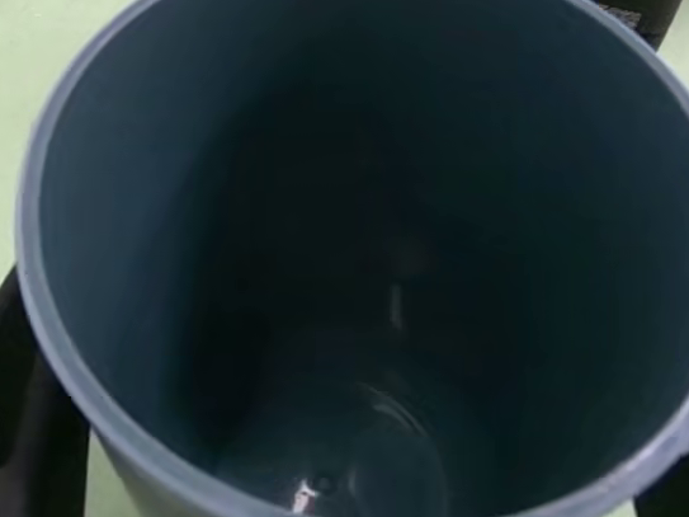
Input: Range to the surface at (438, 155)? Answer in a sentence.
Output: The surface at (438, 155) appears at a camera distance of 0.129 meters.
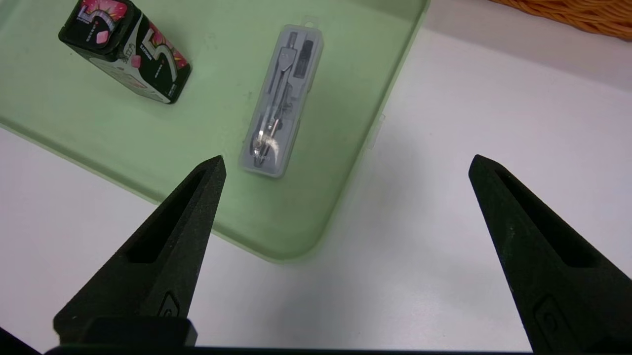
Input: Range to the surface at (155, 186)? Answer in a sentence.
Output: The surface at (155, 186) appears at a camera distance of 0.264 meters.
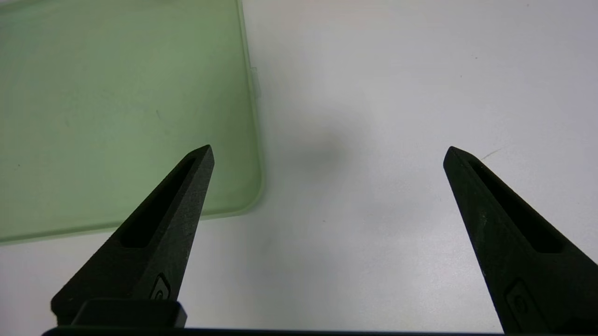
Input: Range to the surface at (580, 283)? Answer in a sentence.
Output: The surface at (580, 283) appears at a camera distance of 0.063 meters.
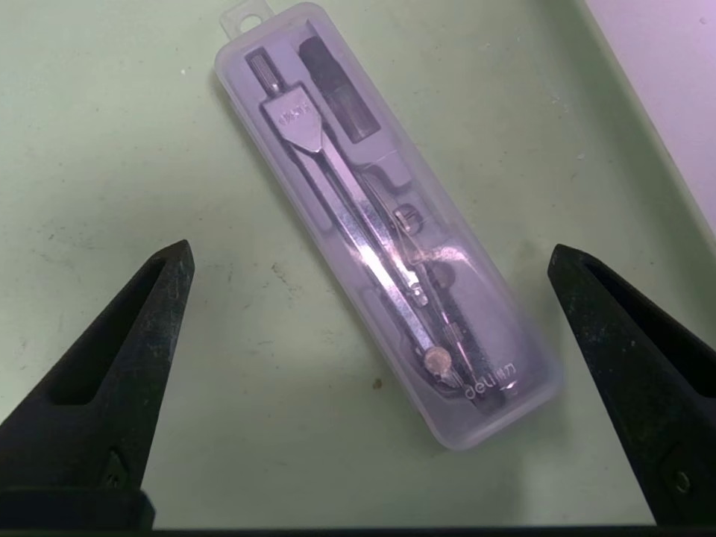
Input: Range to the surface at (183, 503)? Answer in a sentence.
Output: The surface at (183, 503) appears at a camera distance of 0.127 meters.
